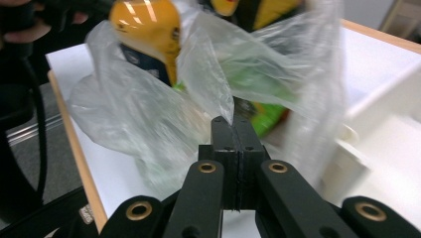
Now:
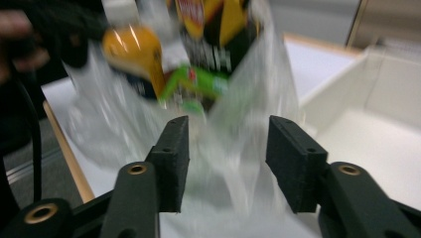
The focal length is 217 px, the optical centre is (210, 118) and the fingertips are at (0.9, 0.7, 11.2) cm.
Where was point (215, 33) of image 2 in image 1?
[250, 17]
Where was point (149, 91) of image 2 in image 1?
[162, 74]
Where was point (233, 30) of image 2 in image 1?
[275, 16]
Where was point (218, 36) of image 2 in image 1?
[253, 21]
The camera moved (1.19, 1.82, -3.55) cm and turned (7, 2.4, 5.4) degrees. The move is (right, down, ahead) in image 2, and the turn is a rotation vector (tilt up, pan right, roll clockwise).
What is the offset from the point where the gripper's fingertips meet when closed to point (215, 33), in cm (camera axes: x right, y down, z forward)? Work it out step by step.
Same point in image 1: (250, 17)
Lens distortion: small
Corrected for the turn = (250, 17) rotated by (-7, -2.4, -5.4) degrees = (231, 45)
Disparity in x = 231 - 215 = 16 px
Pixels from centre = 231 - 210 = 21 px
Depth = (focal length × move right - pixels from centre × move ahead) / disparity = (217 × 1.19 - 21 × (-3.55)) / 16 = (258.23 - (-74.55)) / 16 = 332.78 / 16 = 20.8 cm
Right of the camera ≈ 0.6 cm
Down from the camera ≈ -8.3 cm
From the fingertips = (right, down, depth) - fingertips = (0.6, -8.3, 20.8) - (0.9, 0.7, 11.2) = (-0.3, -9.0, 9.6) cm
If I closed now, would that point be between the fingertips? no
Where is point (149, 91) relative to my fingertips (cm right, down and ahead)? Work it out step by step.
Same point in image 1: (162, 74)
Lens distortion: small
Corrected for the turn = (162, 74) rotated by (-7, -2.4, -5.4) degrees = (151, 106)
Disparity in y = 106 - 91 = 15 px
Pixels from centre = 106 - 118 = -12 px
Depth = (focal length × move down - pixels from centre × move ahead) / disparity = (217 × 1.82 - (-12) × (-3.55)) / 15 = (394.94 - 42.6) / 15 = 352.34 / 15 = 23.5 cm
Right of the camera = (x - centre x) × depth / focal length = (149 - 210) × 23.5 / 217 = -6.6 cm
Down from the camera = (y - centre y) × depth / focal length = (91 - 118) × 23.5 / 217 = -2.9 cm
From the fingertips = (right, down, depth) - fingertips = (-6.6, -2.9, 23.5) - (0.9, 0.7, 11.2) = (-7.5, -3.6, 12.3) cm
If I closed now, would that point be between the fingertips? no
